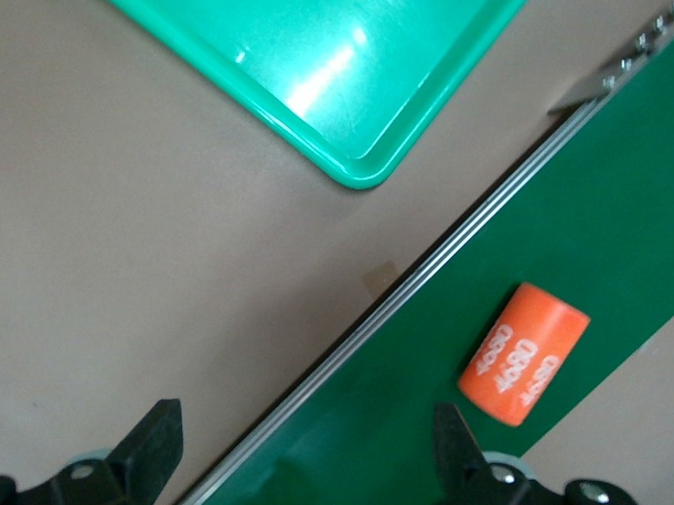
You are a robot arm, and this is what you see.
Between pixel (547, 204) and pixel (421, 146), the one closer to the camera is pixel (547, 204).
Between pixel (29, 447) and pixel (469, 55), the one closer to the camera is pixel (469, 55).
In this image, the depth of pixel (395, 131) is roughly 323 mm.
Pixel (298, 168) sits 332 mm from the camera.
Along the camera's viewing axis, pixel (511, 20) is 304 mm out.
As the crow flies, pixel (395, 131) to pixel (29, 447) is 396 mm.
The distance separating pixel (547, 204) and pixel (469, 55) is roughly 121 mm.
